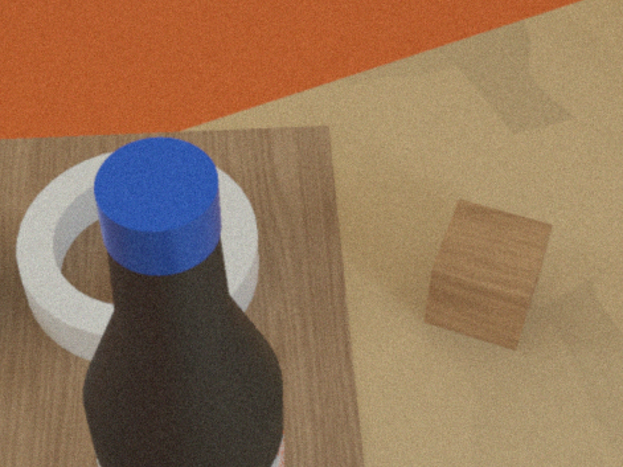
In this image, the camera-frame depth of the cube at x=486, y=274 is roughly 20.1 inches.
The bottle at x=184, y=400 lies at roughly 12.9 inches from the camera.
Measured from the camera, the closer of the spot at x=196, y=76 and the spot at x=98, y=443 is the spot at x=98, y=443.
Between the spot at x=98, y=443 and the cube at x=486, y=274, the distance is 8.4 inches.
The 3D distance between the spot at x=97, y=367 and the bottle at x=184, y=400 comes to 1.3 inches.
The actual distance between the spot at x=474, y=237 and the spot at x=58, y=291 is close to 7.1 inches.
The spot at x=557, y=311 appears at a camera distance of 21.7 inches.
